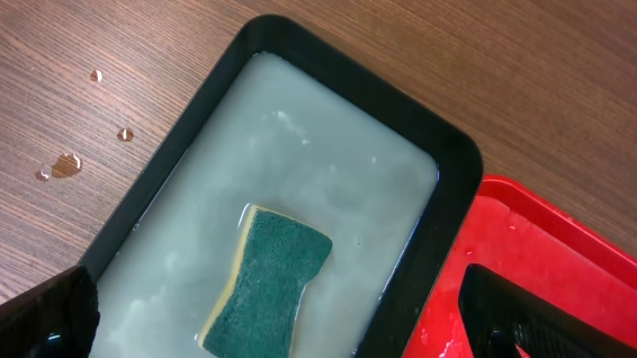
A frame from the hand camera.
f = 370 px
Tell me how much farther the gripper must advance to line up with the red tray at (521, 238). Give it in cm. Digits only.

15.5

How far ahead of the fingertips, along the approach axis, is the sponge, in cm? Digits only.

10.6

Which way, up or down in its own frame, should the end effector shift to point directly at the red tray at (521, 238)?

down

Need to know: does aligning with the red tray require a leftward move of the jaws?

No.

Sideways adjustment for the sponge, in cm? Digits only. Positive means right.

0.4

